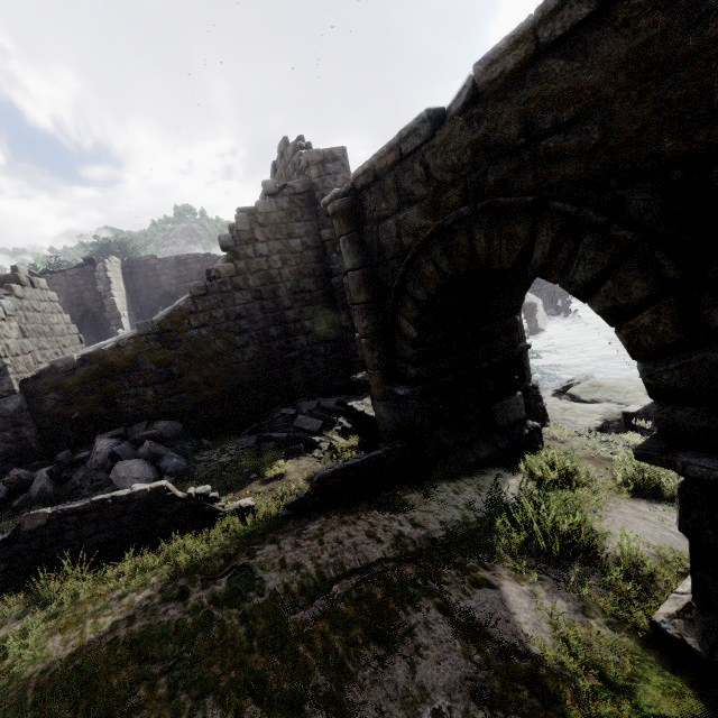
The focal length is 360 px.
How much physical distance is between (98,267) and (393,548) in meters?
25.3

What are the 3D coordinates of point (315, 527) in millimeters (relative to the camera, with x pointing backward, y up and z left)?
(-5281, -2484, 635)

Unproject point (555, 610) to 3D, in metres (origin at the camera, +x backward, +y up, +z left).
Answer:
(-3.55, -2.49, -1.95)

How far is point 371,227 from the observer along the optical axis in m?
6.05

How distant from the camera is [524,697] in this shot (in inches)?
115

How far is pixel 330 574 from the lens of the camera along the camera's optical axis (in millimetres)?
4375

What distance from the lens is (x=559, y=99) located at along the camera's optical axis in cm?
306

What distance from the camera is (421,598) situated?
3.94m

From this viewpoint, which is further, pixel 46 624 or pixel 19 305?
pixel 19 305

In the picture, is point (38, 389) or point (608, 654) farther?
point (38, 389)

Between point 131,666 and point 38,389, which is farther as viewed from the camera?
point 38,389

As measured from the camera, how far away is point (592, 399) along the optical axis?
1207 cm

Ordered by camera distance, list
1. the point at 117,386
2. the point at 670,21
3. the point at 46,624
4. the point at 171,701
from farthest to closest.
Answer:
the point at 117,386
the point at 46,624
the point at 171,701
the point at 670,21

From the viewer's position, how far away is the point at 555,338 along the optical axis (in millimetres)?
26969

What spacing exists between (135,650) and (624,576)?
17.3 feet

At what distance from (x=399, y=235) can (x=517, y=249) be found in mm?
2077

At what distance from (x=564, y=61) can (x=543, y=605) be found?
508cm

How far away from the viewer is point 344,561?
458cm

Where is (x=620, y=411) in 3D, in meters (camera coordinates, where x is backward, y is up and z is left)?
(-10.31, -1.50, -7.52)

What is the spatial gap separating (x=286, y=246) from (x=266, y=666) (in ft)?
32.4

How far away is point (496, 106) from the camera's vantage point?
357 cm

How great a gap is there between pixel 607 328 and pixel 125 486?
97.7ft

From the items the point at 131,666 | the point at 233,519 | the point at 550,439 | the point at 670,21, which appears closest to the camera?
the point at 670,21
